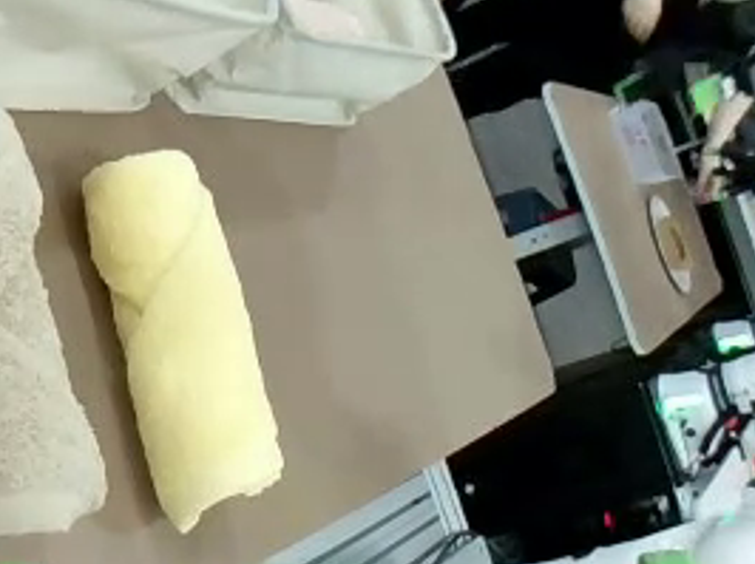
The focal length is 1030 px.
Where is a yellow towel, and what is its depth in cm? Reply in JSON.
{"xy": [151, 219], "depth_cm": 58.6}
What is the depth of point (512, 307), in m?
1.176
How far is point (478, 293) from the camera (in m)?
1.104
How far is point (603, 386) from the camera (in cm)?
198.9
